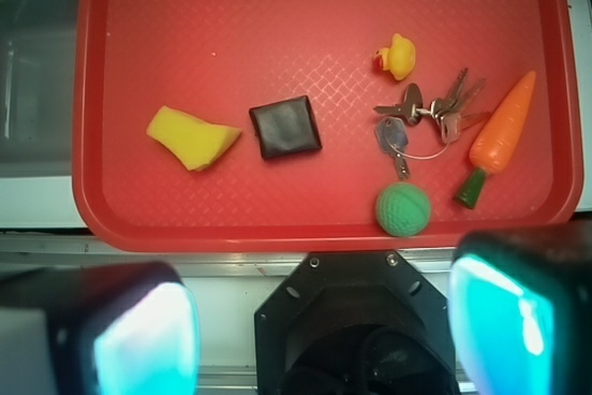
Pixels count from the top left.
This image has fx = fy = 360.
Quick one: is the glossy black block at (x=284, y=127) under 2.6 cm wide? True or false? False.
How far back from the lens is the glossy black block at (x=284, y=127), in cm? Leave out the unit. 28.9
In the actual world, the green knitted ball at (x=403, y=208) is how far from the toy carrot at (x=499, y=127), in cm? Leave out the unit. 10.8
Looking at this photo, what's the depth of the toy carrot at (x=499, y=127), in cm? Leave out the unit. 29.1
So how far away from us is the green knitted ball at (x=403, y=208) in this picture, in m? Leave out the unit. 0.273
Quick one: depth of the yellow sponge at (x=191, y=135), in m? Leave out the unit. 0.286
